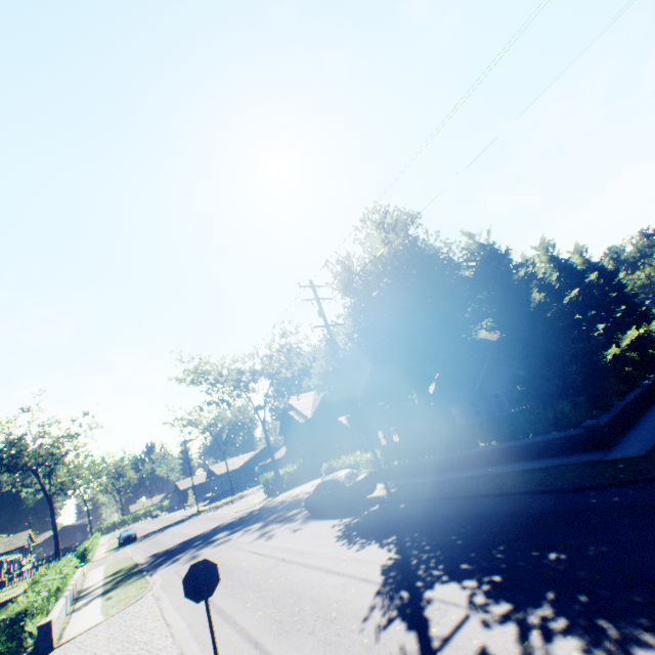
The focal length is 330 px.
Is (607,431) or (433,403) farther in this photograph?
(433,403)

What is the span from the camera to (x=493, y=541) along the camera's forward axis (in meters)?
7.73

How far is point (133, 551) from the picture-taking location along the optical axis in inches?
1243

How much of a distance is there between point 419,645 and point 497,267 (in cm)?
1525

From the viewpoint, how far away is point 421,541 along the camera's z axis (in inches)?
364

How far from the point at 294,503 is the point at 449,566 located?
64.0 ft

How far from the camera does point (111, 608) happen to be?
1381 centimetres

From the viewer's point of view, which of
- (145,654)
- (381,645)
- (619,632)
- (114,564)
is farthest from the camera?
(114,564)

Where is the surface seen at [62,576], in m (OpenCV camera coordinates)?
(-15.31, 14.42, 18.95)

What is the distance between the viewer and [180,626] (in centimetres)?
942

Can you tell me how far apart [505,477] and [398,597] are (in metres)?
7.07

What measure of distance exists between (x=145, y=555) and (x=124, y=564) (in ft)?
5.76

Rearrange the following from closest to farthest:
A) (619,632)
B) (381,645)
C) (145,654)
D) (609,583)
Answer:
1. (619,632)
2. (609,583)
3. (381,645)
4. (145,654)

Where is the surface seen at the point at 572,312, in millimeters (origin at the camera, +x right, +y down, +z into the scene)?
(13180, -798, 17609)

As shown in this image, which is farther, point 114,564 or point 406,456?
point 114,564

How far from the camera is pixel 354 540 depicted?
11.4 m

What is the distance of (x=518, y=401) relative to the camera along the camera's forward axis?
14789 mm

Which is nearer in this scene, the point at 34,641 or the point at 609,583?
the point at 609,583

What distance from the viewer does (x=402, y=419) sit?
30234mm

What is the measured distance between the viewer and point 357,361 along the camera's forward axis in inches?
653

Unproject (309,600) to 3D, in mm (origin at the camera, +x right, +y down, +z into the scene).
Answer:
(-446, 6799, 8164)

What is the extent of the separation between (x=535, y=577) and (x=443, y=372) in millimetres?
10123

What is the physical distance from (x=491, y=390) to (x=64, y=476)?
2554 inches
